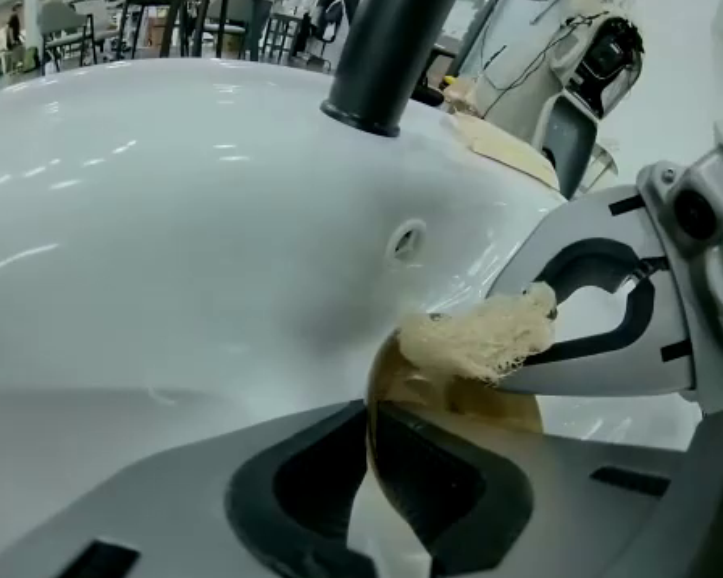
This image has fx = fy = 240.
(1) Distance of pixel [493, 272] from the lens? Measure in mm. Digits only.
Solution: 155
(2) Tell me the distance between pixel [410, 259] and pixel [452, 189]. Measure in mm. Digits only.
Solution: 54
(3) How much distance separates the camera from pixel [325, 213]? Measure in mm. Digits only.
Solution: 94
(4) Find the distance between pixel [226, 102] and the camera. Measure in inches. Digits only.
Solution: 3.3
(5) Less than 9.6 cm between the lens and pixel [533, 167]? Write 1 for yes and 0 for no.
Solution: 0
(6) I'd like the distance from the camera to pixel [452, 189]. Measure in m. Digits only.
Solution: 0.133
